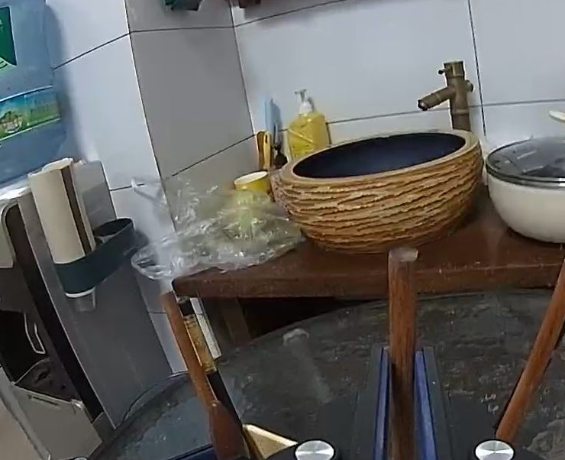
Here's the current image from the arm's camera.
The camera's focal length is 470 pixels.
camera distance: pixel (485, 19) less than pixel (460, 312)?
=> no
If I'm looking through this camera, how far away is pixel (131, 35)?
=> Close to 0.829 metres.
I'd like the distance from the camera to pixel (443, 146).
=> Maybe 0.927 metres.
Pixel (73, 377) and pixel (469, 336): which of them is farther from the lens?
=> I'd go with pixel (73, 377).
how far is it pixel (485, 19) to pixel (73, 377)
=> I get 1.161 metres.
